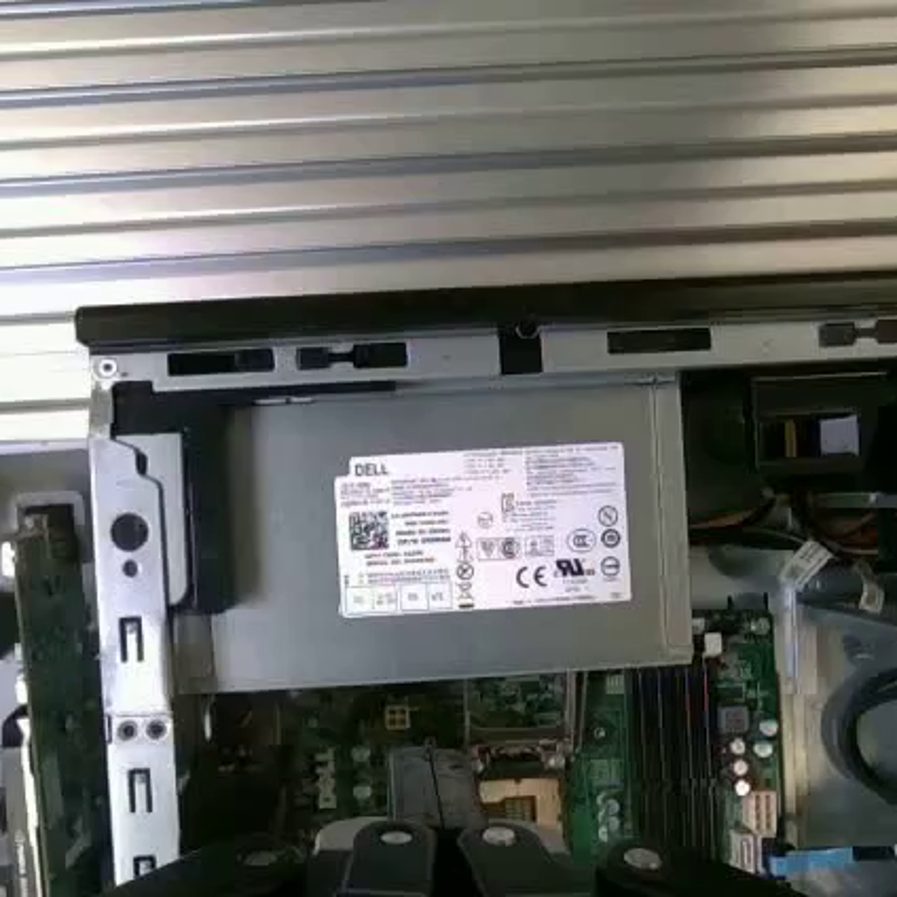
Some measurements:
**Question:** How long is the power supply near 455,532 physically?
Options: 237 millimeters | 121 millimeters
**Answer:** 121 millimeters

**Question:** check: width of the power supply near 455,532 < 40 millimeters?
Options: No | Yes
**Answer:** No

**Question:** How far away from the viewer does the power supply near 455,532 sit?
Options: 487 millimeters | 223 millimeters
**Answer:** 223 millimeters

